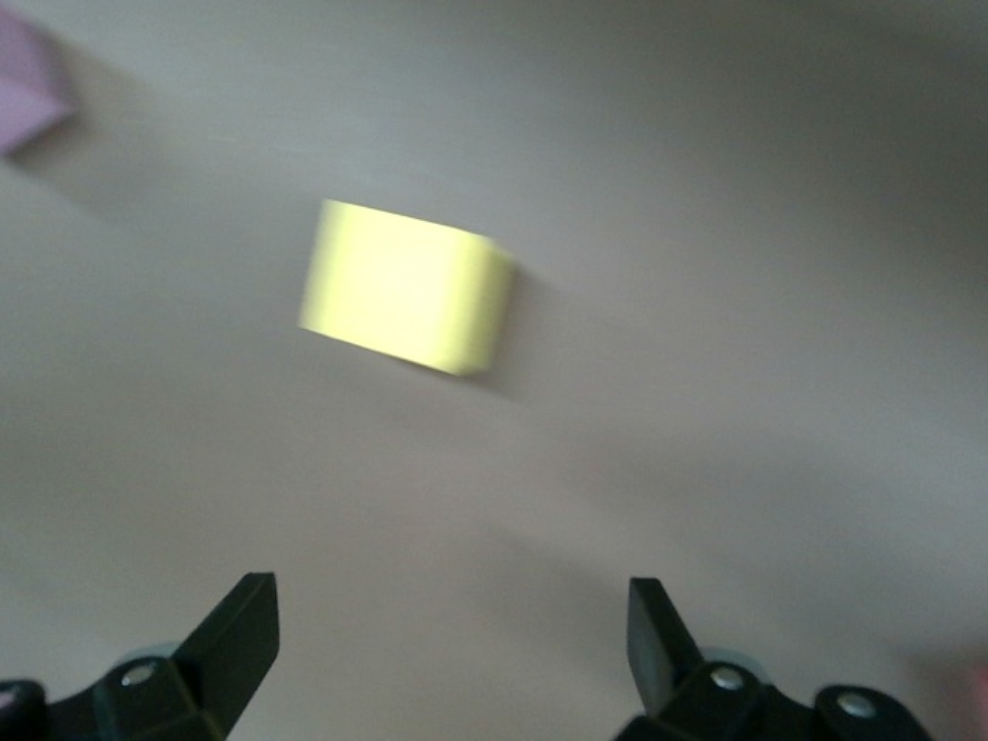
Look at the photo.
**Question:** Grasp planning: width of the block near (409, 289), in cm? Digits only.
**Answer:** 5.9

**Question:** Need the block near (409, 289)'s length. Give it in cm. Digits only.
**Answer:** 11.2

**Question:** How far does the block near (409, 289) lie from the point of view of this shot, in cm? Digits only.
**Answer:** 25.7

